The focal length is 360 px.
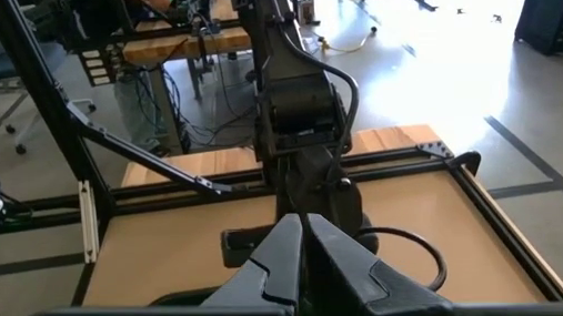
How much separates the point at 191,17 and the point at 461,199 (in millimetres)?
1246

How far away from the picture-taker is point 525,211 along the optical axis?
1.78m

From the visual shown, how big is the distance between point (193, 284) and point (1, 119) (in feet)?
10.24

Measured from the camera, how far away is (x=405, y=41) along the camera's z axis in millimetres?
3502

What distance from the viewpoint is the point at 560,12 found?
293.1 centimetres

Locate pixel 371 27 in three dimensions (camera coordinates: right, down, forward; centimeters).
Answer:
(94.4, -137.6, 386.8)

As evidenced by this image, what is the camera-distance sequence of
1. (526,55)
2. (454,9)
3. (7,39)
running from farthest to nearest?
(454,9)
(526,55)
(7,39)

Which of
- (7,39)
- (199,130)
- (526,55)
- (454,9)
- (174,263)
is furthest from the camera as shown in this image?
(454,9)

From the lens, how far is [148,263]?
0.64m

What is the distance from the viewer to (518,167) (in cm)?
203.1

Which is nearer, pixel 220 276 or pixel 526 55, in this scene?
pixel 220 276

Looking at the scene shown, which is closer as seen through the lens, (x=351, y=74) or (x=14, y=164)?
(x=14, y=164)

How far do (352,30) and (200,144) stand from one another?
2440mm

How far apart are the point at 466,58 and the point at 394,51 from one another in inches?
23.73

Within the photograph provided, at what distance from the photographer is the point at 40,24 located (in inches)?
58.59

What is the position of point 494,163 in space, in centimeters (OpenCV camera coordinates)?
(121.1, 3.3, 207.0)

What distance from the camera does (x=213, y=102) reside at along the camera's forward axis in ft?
8.29

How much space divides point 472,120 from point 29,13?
8.220 ft

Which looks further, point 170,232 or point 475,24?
point 475,24

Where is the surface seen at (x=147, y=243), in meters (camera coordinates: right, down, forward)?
(-0.256, 0.163, 0.677)

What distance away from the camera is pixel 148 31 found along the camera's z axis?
5.386 ft

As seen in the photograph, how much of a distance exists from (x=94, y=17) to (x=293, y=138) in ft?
5.61

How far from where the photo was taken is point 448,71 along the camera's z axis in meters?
2.98
